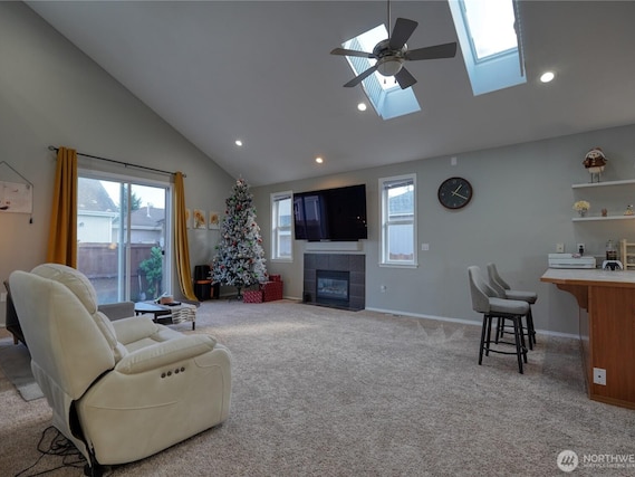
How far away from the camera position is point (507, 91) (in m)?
4.01

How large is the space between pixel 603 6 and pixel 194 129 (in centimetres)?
597

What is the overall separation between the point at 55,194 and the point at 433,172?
5911 mm

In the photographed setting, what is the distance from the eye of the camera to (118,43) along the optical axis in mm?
4855

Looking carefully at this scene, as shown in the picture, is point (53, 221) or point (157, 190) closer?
point (53, 221)

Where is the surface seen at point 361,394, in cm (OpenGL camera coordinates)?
(34, -122, -260)

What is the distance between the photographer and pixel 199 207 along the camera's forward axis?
7061mm

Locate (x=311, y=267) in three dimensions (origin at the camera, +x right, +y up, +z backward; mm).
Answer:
(-129, -603, -6865)

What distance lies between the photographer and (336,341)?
405 centimetres

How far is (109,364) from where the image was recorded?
158 centimetres

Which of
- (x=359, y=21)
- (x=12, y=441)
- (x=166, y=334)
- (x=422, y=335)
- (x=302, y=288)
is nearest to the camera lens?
(x=12, y=441)

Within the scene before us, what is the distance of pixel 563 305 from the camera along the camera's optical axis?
14.4ft

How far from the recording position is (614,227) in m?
4.15

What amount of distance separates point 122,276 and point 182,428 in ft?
15.9

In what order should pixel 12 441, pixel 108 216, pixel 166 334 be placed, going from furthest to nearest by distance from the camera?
1. pixel 108 216
2. pixel 166 334
3. pixel 12 441

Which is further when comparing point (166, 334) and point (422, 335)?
point (422, 335)

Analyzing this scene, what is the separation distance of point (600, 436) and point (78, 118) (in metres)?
7.13

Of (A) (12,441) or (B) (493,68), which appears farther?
(B) (493,68)

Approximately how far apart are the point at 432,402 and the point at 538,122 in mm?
3801

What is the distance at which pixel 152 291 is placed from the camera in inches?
246

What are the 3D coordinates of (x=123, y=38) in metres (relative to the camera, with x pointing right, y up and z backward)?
(-2.88, 2.96, -4.76)

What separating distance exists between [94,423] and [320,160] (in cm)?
539

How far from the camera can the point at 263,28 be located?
13.2ft
